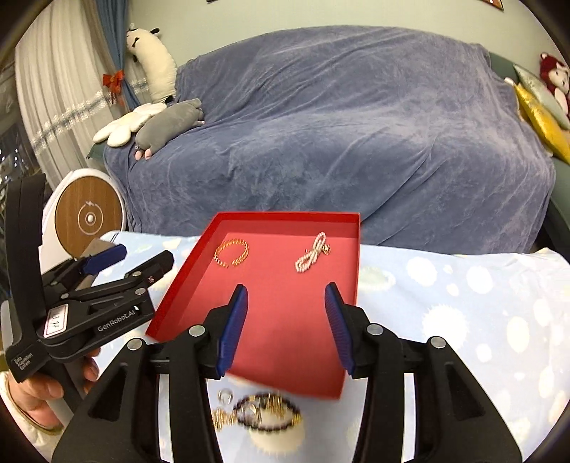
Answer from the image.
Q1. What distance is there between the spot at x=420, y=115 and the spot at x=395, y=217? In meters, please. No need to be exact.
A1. 0.46 m

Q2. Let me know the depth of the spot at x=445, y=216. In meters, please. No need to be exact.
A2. 0.59 m

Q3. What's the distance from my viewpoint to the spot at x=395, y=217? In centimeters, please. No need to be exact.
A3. 66 cm

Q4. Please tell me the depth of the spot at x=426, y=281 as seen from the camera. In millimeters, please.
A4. 252 mm

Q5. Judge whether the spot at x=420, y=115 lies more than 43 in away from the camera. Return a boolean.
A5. false

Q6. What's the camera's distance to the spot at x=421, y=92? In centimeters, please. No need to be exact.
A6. 71 cm

